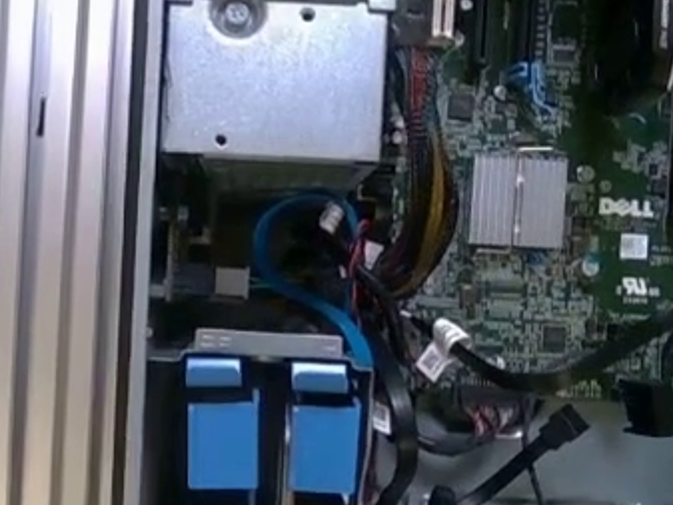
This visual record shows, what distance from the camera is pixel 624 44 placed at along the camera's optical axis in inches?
13.31

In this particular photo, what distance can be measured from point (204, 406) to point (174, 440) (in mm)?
21

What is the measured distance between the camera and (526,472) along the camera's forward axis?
389 mm

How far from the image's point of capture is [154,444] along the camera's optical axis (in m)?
0.243

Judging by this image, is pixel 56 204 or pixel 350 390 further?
pixel 56 204

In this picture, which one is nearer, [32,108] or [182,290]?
[182,290]

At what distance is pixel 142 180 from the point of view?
0.216 meters

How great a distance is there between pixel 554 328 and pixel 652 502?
0.344 feet

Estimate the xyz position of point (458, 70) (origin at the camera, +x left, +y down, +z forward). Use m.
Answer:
(-0.055, -0.084, 0.382)

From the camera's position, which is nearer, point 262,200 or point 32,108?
point 262,200

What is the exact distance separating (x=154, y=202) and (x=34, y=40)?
20.4cm

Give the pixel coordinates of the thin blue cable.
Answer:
(262,246)

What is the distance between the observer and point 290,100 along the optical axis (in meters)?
0.227

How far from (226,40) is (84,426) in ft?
0.743

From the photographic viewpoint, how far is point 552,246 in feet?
1.232

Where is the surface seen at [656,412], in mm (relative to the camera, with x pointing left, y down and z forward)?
(-79, 40, 202)

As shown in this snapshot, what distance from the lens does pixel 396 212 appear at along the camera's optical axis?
369 millimetres

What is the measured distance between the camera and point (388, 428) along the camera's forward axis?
278 mm
